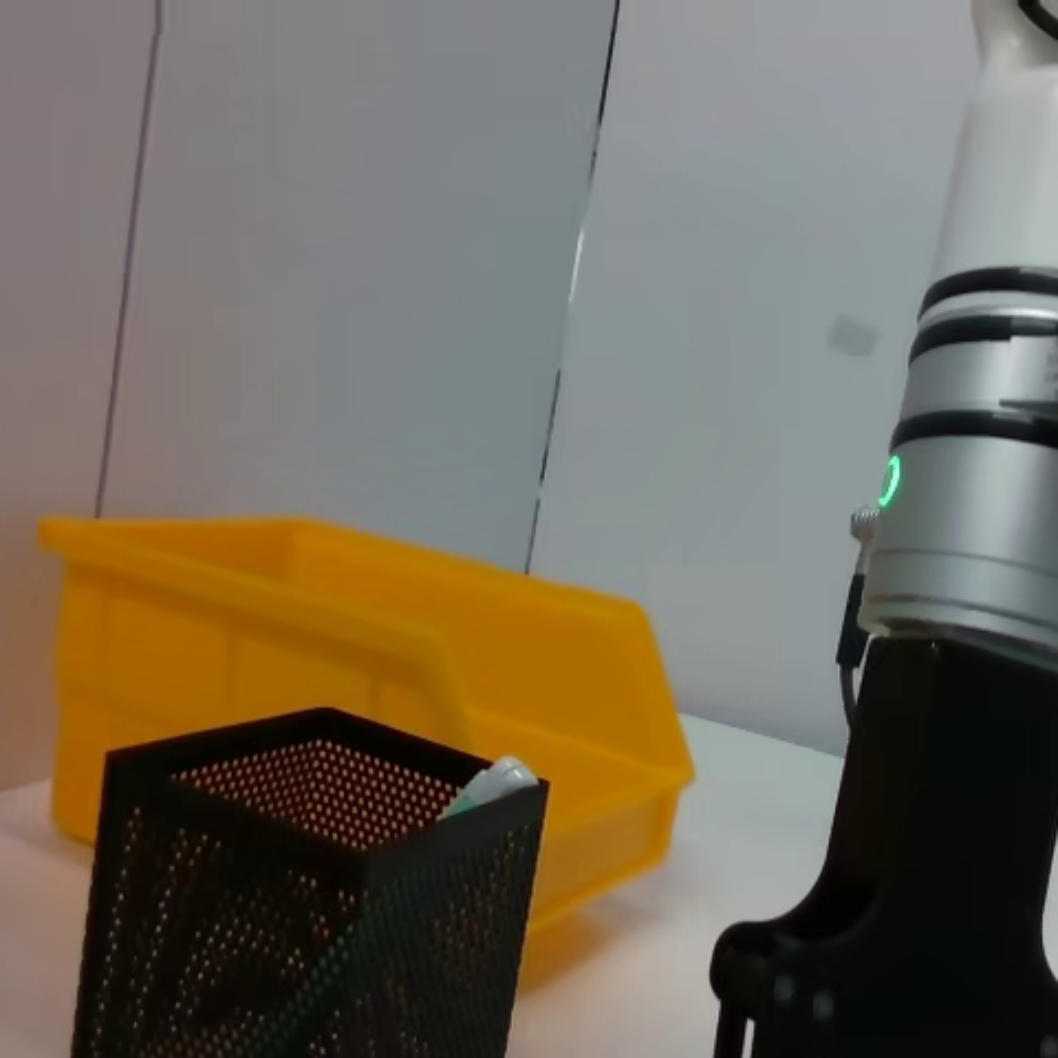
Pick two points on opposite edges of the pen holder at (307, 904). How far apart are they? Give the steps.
Actual size ≈ 9.9 cm
Edges: (91, 883), (534, 883)
Apparent size = 534 − 91 = 443 px
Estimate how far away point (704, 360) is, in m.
0.91
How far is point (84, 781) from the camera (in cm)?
50.9
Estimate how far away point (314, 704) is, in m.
0.45
